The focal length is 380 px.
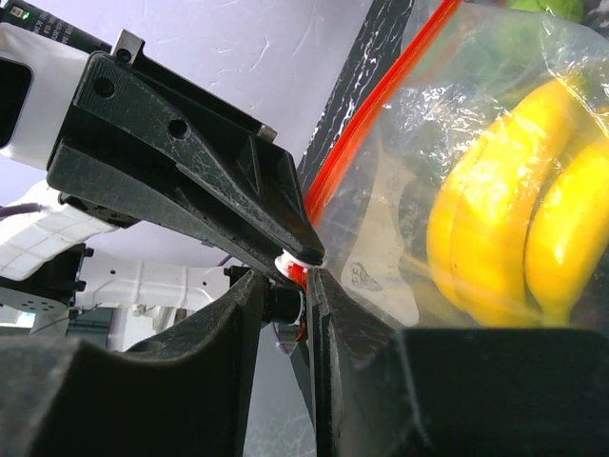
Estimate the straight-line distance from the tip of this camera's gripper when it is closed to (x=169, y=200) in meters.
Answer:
0.061

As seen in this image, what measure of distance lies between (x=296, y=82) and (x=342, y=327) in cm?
69.3

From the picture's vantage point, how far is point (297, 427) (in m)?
0.580

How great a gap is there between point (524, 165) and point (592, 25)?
22.6 cm

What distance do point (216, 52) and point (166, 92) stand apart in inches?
21.44

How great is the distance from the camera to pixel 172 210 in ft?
0.540

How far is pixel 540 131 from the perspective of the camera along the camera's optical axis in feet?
0.619

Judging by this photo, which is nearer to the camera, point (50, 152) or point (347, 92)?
point (50, 152)

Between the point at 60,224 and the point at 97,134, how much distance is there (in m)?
0.207

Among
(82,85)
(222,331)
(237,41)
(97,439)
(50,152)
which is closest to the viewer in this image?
(97,439)

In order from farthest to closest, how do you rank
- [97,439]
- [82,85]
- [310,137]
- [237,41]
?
1. [310,137]
2. [237,41]
3. [82,85]
4. [97,439]

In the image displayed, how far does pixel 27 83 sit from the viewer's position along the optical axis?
15.8 centimetres

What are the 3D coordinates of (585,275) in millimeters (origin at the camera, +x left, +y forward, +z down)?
(-137, 181, 21)

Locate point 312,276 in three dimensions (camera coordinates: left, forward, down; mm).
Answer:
(-3, 128, 15)

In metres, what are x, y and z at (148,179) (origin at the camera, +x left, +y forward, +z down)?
(0.070, 0.166, -0.023)

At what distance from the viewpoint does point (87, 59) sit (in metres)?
0.163

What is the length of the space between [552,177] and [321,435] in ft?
0.552

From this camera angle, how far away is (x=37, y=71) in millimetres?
158

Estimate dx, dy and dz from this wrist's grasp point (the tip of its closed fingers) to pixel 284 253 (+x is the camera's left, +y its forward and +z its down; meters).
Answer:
(0.001, 0.020, -0.007)

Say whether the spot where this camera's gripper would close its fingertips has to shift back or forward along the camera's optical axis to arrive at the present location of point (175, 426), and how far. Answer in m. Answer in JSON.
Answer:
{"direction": "back", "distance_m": 0.097}

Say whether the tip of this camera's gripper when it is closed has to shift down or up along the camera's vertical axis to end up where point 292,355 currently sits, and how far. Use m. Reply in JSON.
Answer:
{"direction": "down", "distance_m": 0.194}

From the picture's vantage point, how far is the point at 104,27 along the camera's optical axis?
578mm

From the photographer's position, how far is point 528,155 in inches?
7.45

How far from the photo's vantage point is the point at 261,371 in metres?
0.735

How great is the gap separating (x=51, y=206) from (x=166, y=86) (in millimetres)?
201
